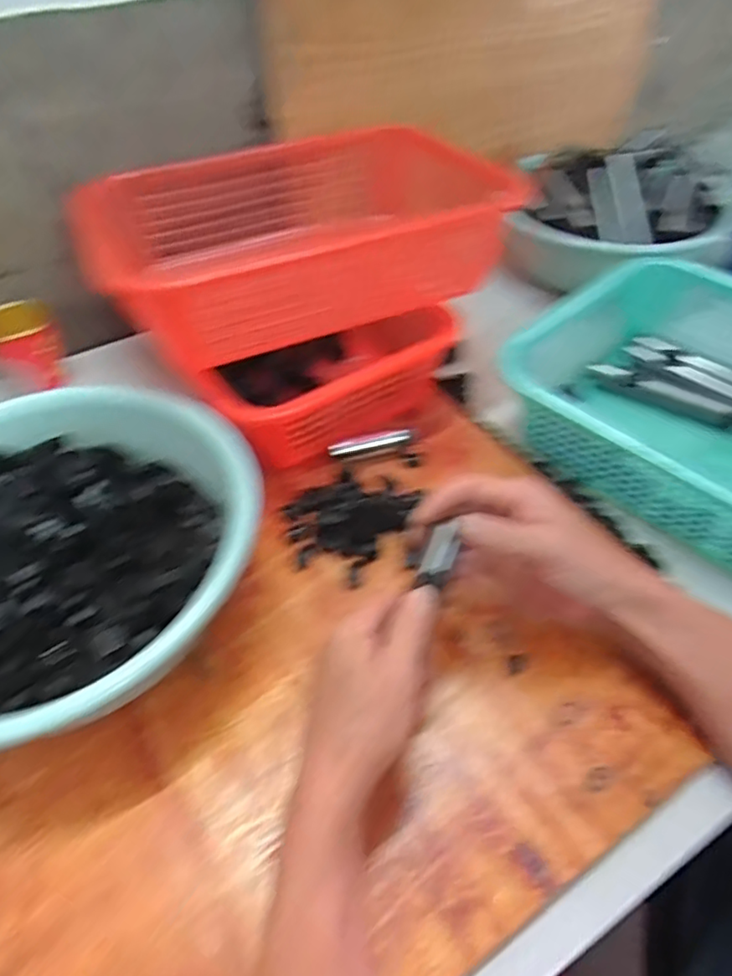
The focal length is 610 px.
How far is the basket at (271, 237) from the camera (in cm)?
62.7
